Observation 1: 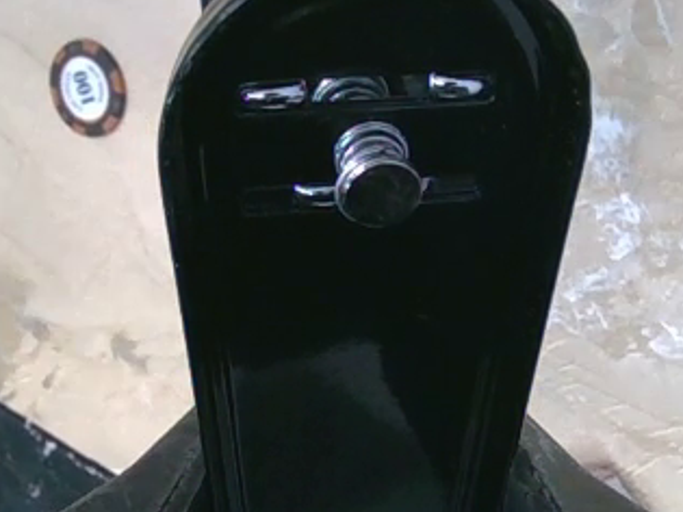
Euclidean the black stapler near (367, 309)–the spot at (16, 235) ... 0.394 m
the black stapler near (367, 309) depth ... 0.088 m
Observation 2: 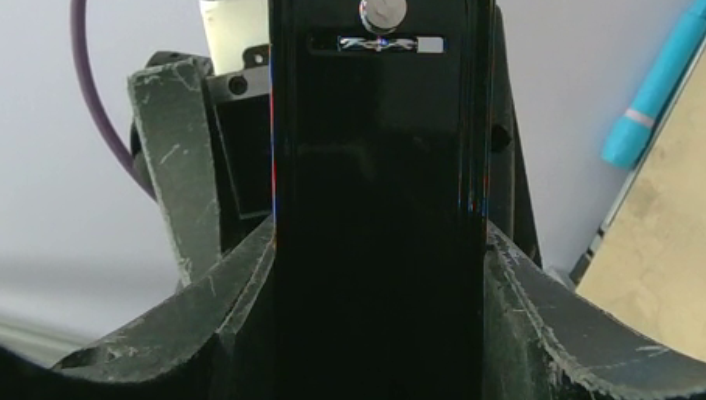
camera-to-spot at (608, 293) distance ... 0.778 m
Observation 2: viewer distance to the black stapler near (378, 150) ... 0.111 m
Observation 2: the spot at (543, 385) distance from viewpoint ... 0.074 m
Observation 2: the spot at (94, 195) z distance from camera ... 0.808 m
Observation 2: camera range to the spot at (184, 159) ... 0.188 m
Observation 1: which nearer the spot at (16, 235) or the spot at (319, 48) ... the spot at (319, 48)
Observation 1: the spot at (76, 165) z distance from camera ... 0.416 m
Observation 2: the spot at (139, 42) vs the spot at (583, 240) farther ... the spot at (583, 240)
